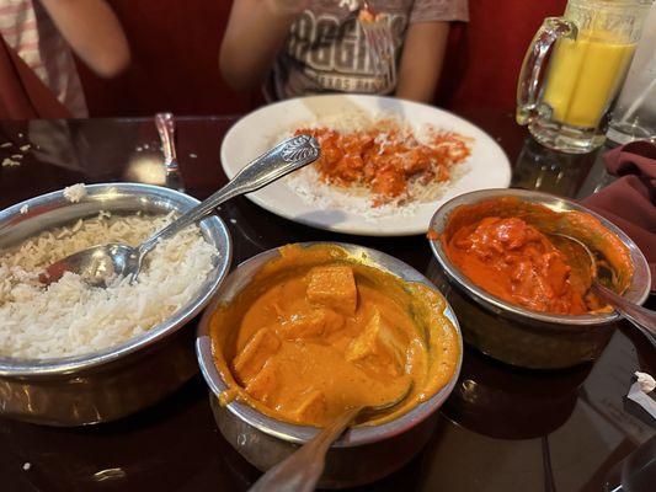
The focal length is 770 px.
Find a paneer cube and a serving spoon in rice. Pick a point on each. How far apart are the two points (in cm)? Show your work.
Paneer cube: pixel (379, 347), depth ≈ 43.6 cm
Serving spoon in rice: pixel (133, 257), depth ≈ 48.4 cm
Gap across the image ≈ 16.0 cm
Depth gap = 48.4 − 43.6 = 4.8 cm
Total distance = √(gap across the image² + depth gap²) = √(16.0² + 4.8²) = 16.7 cm
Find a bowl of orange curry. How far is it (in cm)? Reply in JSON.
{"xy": [328, 356], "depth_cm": 43.2}
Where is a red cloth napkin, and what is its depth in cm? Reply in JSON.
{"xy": [632, 197], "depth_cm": 57.0}
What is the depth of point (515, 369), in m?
0.475
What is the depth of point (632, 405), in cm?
46.6
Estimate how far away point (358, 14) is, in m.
0.838
